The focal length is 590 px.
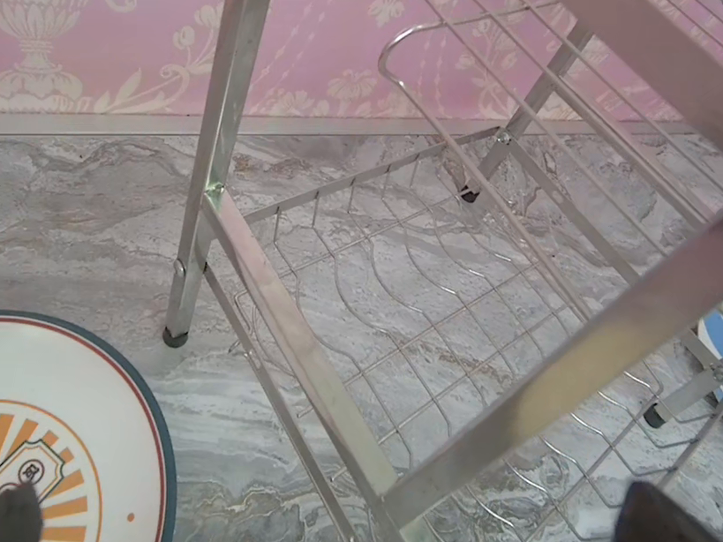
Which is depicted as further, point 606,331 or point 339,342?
point 339,342

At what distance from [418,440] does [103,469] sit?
20.2 cm

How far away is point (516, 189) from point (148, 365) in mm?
397

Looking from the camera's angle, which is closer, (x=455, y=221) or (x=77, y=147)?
(x=77, y=147)

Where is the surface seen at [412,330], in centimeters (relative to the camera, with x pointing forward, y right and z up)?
(47.5, 3.8, -4.0)

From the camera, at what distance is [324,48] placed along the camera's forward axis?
0.52 metres

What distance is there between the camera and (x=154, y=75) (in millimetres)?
481

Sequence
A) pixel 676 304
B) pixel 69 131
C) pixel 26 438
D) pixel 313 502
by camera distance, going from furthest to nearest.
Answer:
pixel 69 131 > pixel 313 502 > pixel 26 438 > pixel 676 304

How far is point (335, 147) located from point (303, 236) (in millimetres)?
111

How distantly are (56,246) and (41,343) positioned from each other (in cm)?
8.1

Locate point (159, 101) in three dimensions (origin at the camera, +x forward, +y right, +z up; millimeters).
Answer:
(506, -182, 143)

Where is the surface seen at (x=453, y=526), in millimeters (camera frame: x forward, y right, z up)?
(408, 56, -148)

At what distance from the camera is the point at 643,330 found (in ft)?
0.42

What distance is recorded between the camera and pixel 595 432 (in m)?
0.49

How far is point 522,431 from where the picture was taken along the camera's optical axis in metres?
0.17

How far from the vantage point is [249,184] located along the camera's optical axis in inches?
19.37

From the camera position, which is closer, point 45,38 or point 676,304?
point 676,304

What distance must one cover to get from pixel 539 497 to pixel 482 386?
0.253 ft

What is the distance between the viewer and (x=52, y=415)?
343 millimetres

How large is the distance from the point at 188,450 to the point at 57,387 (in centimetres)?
8.4

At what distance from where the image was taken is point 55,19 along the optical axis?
1.349ft

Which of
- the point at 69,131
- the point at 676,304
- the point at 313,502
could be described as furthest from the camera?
the point at 69,131

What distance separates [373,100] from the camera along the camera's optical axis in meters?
0.60
